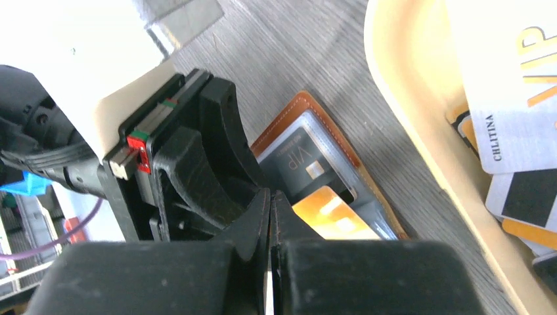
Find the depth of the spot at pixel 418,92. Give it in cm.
12.1 centimeters

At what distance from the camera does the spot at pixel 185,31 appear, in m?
0.082 meters

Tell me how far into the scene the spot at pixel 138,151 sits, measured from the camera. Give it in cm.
11.4 centimeters

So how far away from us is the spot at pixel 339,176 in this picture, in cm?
16.2 centimeters

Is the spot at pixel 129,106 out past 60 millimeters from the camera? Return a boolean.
true

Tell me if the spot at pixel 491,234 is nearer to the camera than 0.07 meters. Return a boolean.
false

